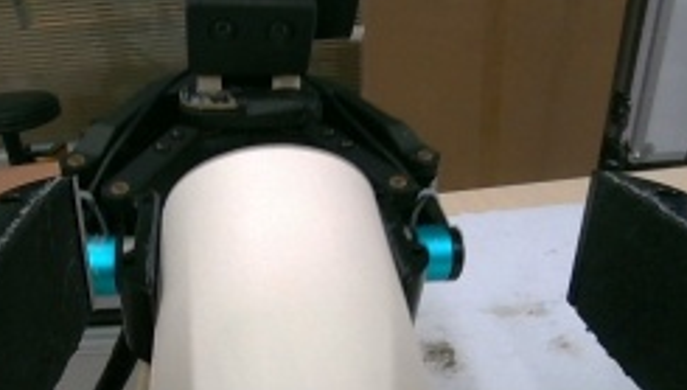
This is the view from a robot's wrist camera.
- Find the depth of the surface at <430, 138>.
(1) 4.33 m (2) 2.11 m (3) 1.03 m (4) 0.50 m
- 2
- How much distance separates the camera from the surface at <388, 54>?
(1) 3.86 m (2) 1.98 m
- 2
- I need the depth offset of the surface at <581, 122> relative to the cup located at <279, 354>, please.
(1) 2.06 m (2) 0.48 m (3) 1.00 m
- 1
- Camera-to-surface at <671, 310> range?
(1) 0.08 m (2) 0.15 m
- 1
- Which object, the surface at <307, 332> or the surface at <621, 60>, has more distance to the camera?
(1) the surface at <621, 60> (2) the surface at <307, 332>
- 1
